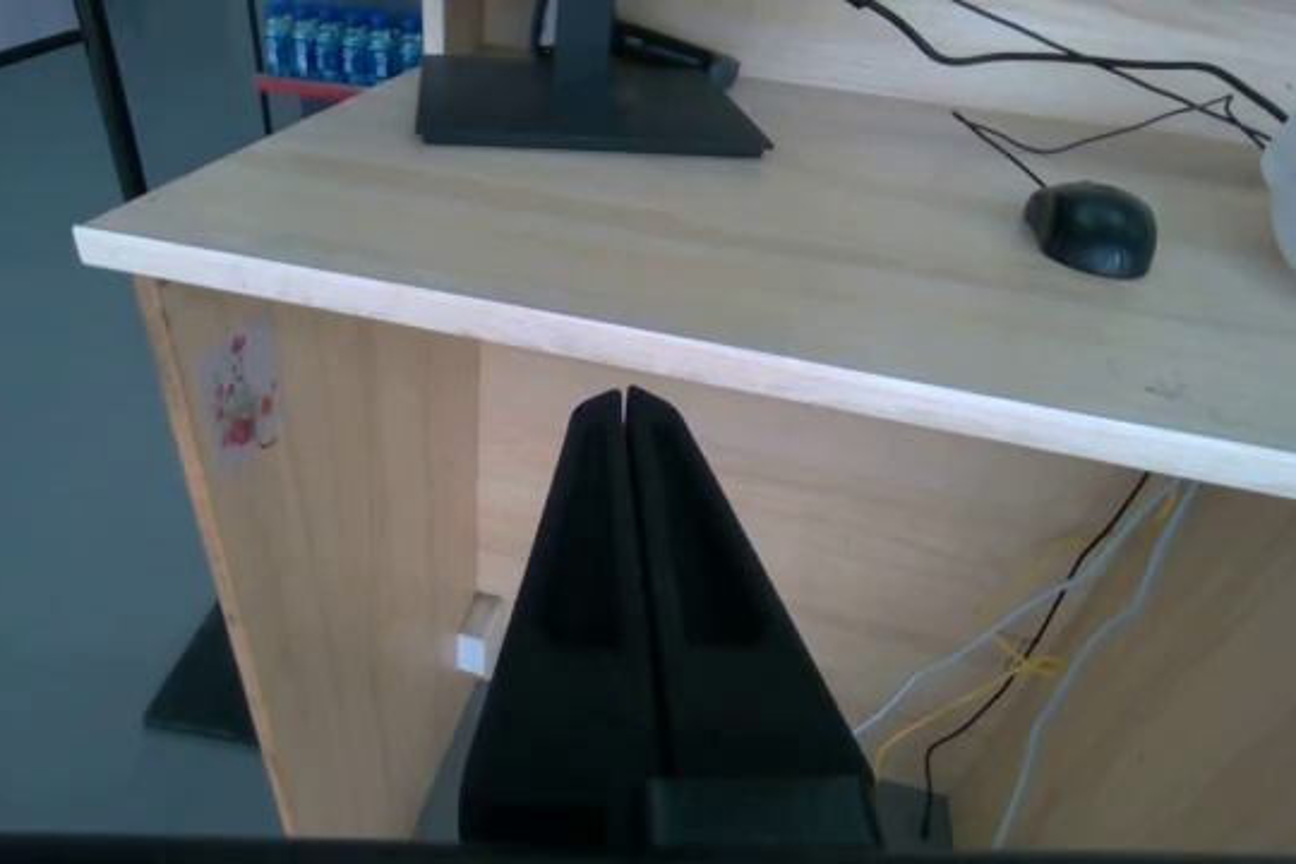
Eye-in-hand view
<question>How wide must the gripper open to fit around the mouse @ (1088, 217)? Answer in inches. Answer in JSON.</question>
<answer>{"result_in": 2.7}</answer>
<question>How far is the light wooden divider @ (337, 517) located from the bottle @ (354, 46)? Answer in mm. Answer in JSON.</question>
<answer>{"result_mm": 1731}</answer>
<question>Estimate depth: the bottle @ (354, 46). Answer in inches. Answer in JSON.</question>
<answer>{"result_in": 76.6}</answer>
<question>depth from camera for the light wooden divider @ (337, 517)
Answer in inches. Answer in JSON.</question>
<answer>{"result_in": 23.9}</answer>
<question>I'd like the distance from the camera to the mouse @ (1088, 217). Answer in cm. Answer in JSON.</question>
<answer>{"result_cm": 40.1}</answer>
